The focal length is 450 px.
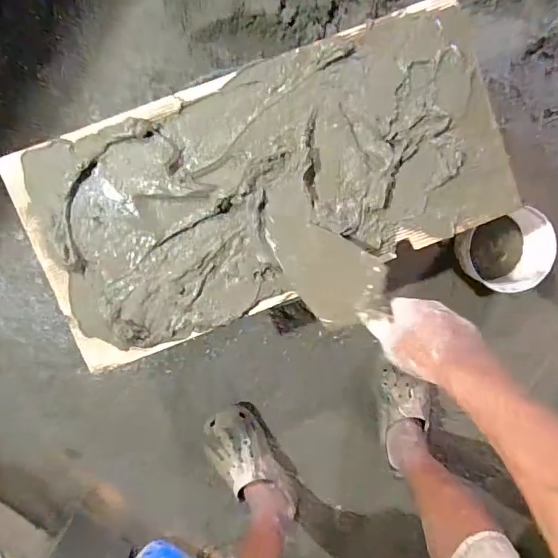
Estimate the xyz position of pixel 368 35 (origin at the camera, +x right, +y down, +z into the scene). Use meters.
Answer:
(0.112, -0.305, 0.552)

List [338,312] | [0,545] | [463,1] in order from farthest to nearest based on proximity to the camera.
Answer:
1. [0,545]
2. [463,1]
3. [338,312]

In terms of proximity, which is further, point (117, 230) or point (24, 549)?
point (24, 549)

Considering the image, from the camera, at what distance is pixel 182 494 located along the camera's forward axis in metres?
1.046

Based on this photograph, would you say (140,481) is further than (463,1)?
Yes

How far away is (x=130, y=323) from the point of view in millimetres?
566

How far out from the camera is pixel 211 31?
84.8 centimetres

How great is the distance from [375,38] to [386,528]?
3.297 ft

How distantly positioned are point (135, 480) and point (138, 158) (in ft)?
2.571

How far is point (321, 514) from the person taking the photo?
3.346 feet

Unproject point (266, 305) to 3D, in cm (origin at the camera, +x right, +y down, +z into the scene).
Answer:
(-1.6, 3.4, 58.7)

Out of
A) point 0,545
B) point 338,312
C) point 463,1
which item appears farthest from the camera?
point 0,545

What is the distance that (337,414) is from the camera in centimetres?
101.8

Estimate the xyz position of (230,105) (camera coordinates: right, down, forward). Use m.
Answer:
(-0.061, -0.216, 0.557)

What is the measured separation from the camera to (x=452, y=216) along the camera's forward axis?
582 millimetres

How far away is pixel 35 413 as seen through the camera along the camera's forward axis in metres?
1.032

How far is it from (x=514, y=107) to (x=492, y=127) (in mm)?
422

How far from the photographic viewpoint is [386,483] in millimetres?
1045

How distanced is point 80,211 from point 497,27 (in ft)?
2.835

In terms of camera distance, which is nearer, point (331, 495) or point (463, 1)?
point (463, 1)

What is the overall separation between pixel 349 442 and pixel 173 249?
2.232ft

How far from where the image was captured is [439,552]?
30.12 inches

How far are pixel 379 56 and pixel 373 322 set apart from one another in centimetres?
33.2
